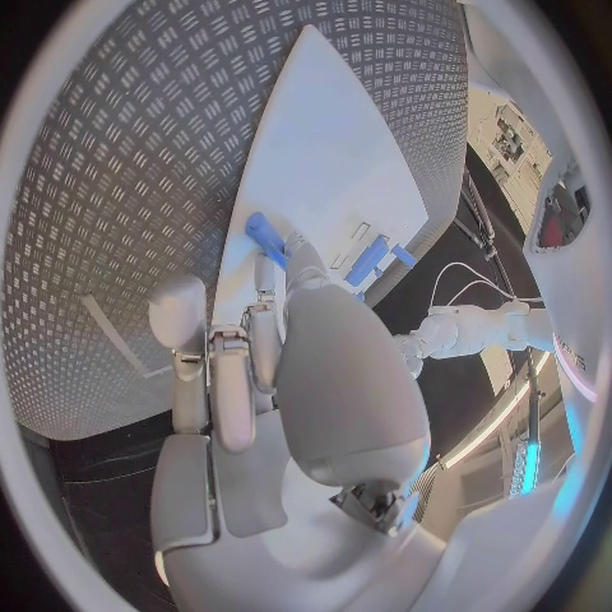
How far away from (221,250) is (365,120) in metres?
0.12

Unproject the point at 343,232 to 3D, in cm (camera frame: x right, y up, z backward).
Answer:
(4.4, 5.8, -16.3)

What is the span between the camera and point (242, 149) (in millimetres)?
71

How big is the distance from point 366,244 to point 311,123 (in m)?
0.13

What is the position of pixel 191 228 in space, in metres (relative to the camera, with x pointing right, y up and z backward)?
(-0.064, 0.036, -0.086)

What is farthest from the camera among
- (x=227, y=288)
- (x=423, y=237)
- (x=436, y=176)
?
(x=423, y=237)

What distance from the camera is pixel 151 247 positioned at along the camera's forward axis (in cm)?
7.6

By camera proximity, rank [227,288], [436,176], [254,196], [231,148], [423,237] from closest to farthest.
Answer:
[231,148]
[254,196]
[227,288]
[436,176]
[423,237]

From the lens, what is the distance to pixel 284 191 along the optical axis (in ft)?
0.32

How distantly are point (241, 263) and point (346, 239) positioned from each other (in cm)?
10.9

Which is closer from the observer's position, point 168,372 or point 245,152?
point 245,152

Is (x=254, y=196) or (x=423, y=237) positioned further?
(x=423, y=237)

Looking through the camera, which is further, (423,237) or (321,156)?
(423,237)

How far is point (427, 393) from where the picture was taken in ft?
2.81

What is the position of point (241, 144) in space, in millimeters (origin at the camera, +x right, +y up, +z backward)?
(-29, 65, -69)

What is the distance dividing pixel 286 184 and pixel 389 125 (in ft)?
0.31

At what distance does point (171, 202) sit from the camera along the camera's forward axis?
0.07 meters

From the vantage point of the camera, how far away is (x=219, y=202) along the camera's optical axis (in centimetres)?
8.6

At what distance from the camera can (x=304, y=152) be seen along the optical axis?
84 millimetres

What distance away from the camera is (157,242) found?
7.7cm

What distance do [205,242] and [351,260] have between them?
15.5 centimetres

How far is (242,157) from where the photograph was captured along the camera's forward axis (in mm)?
74
